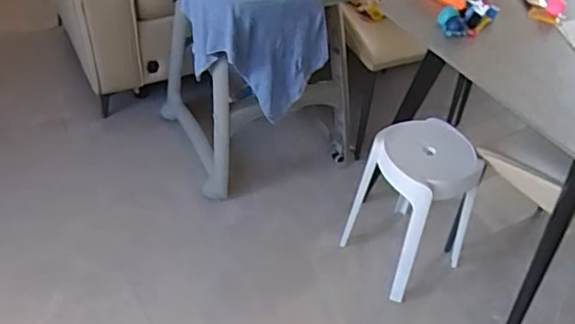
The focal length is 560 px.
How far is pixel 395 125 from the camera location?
1.624 meters

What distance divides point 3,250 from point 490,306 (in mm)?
1575

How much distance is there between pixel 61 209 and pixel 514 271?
5.144ft

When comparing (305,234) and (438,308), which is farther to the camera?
(305,234)

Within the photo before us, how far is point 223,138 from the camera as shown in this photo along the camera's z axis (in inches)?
76.08

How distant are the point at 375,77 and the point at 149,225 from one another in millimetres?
924

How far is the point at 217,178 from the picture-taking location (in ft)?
6.464

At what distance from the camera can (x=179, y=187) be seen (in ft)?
6.447

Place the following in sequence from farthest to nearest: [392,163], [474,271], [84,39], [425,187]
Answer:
[84,39], [474,271], [392,163], [425,187]

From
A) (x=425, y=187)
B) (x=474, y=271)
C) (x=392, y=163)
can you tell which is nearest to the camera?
(x=425, y=187)

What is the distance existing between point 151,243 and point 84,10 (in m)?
0.891

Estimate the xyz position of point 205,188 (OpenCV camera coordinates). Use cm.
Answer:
(-28.6, 9.2, 197.5)

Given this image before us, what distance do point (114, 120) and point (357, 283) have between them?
45.82 inches

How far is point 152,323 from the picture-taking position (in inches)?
63.49

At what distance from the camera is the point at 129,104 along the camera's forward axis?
244.2 centimetres

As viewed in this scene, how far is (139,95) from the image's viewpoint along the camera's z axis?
2.447 metres

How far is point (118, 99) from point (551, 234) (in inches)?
70.96

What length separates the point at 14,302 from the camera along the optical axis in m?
1.672

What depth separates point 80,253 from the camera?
180.9cm

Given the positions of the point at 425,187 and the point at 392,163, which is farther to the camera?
the point at 392,163

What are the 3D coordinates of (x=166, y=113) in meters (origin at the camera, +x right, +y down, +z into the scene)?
(-0.522, -0.209, 2.429)

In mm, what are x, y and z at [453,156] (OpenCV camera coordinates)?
(464, -17, 1573)

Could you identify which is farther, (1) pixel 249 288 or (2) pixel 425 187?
(1) pixel 249 288
